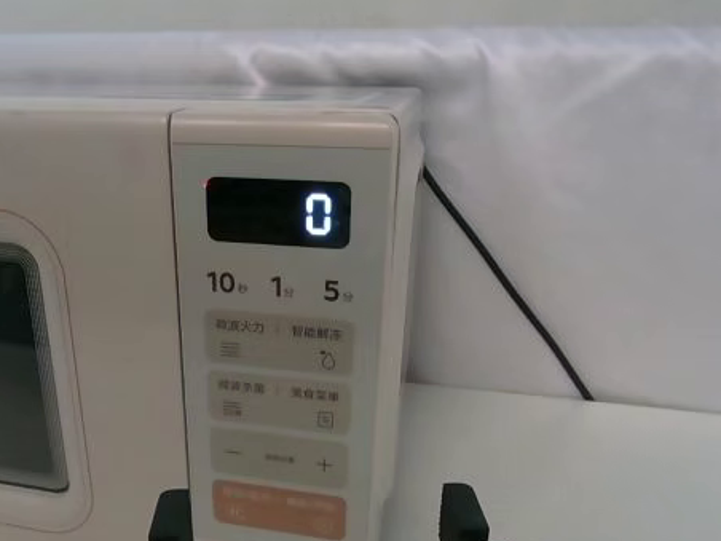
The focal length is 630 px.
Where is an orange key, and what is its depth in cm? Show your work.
Position in the image: (279, 516)
Opposite edges: (212, 499), (344, 520)
Apparent size = √((344 − 212)² + (520 − 499)²) = 134 px
Actual size ≈ 5.8 cm
Depth = focal length × actual size / apparent size = 630 × 5.8 / 134 = 27.3 cm
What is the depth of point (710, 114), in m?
0.43
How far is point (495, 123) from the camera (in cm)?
47.2
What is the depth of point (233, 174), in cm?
22.3
